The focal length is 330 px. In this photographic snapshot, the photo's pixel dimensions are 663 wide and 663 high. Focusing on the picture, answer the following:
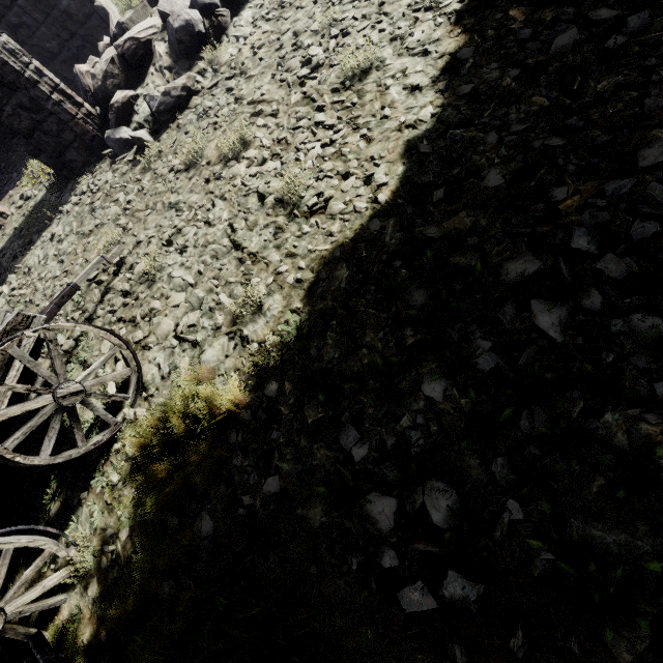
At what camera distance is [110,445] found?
3256mm

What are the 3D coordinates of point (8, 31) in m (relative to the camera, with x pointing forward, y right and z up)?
(6.53, -6.36, 5.91)

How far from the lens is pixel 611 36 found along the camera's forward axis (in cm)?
248

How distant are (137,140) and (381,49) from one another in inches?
146

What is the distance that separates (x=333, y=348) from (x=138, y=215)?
3.72m

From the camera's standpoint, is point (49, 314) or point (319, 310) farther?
point (49, 314)

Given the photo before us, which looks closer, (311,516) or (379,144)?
(311,516)

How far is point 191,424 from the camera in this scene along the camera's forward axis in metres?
2.71

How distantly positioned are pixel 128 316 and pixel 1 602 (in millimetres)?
2613

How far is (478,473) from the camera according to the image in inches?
75.2

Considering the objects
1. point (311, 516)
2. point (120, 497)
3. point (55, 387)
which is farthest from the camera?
point (120, 497)

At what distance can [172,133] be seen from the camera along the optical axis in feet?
16.4

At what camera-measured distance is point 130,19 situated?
545 centimetres

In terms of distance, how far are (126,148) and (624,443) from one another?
6968mm

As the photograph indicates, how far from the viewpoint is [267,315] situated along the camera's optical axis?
2.99 m

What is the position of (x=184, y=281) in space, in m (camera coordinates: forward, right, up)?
(3.64, -1.61, 0.55)

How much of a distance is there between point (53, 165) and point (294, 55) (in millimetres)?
4607

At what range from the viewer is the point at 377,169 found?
305cm

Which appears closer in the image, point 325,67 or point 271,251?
point 271,251

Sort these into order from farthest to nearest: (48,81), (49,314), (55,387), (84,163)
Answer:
1. (84,163)
2. (48,81)
3. (49,314)
4. (55,387)

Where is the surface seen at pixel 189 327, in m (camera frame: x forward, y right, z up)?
(3.34, -1.44, 0.04)

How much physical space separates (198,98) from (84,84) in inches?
118

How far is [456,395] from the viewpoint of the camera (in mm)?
2102
